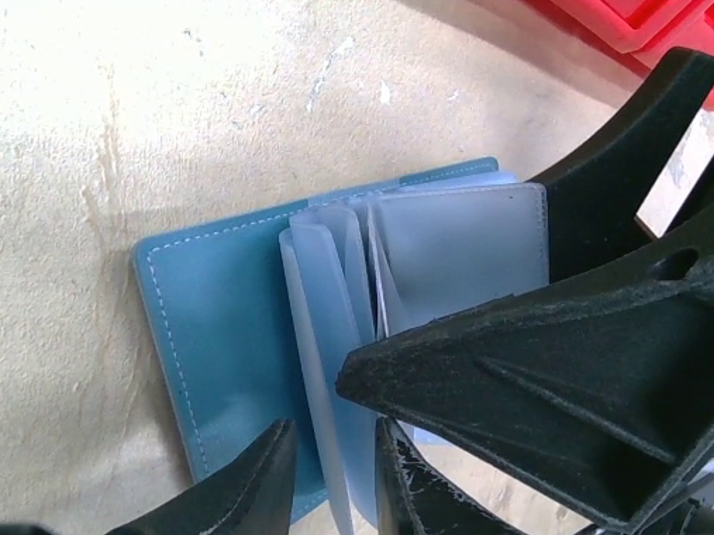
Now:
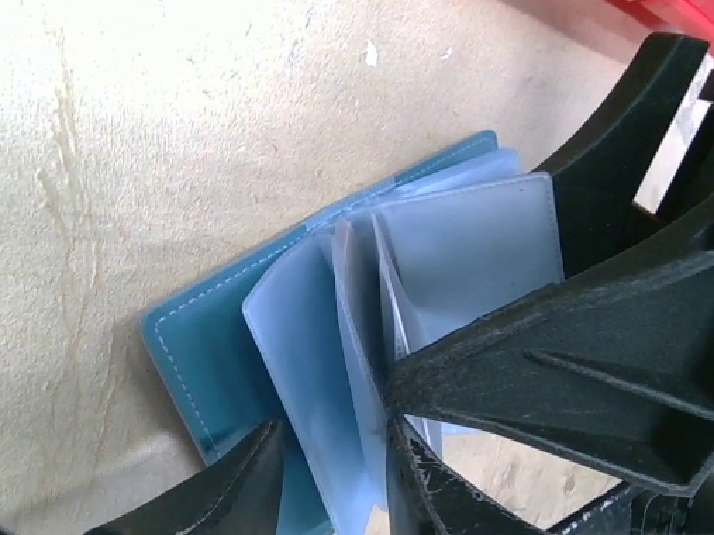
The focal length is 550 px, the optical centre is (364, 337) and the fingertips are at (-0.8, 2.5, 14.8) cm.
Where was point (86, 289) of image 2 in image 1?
[118, 298]
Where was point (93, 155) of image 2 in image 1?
[132, 176]
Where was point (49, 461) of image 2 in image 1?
[74, 458]
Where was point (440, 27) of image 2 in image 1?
[448, 71]
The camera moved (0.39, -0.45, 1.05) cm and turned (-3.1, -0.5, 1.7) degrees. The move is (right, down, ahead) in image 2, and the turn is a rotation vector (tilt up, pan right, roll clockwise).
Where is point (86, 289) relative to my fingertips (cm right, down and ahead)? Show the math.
In image 1: (118, 298)
Lens distortion: small
With the camera's turn undone = (118, 298) rotated by (3.1, 0.5, -1.7) degrees = (121, 275)
Parallax in x = 121 - 86 = 35 px
Pixels from centre = 121 - 364 = -243 px
Depth = (focal length * move right - pixels from centre * move ahead) / parallax = (550 * 0.39 - (-243) * 1.05) / 35 = (214.5 - (-255.15)) / 35 = 469.65 / 35 = 13.4 cm
Right of the camera = (x - centre x) * depth / focal length = (86 - 364) * 13.4 / 550 = -6.8 cm
Down from the camera = (y - centre y) * depth / focal length = (289 - 337) * 13.4 / 550 = -1.2 cm
From the fingertips = (right, down, depth) - fingertips = (-6.8, -1.2, 13.4) - (-0.8, 2.5, 14.8) = (-6.0, -3.7, -1.4) cm
Between the fingers? no
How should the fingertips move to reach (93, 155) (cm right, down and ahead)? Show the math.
In image 1: (132, 176)
Lens distortion: small
With the camera's turn undone = (132, 176) rotated by (3.1, 0.5, -1.7) degrees = (129, 151)
Parallax in x = 129 - 93 = 36 px
Pixels from centre = 129 - 364 = -235 px
Depth = (focal length * move right - pixels from centre * move ahead) / parallax = (550 * 0.39 - (-235) * 1.05) / 36 = (214.5 - (-246.75)) / 36 = 461.25 / 36 = 12.8 cm
Right of the camera = (x - centre x) * depth / focal length = (93 - 364) * 12.8 / 550 = -6.3 cm
Down from the camera = (y - centre y) * depth / focal length = (155 - 337) * 12.8 / 550 = -4.2 cm
From the fingertips = (right, down, depth) - fingertips = (-6.3, -4.2, 12.8) - (-0.8, 2.5, 14.8) = (-5.5, -6.7, -2.0) cm
Between the fingers? no
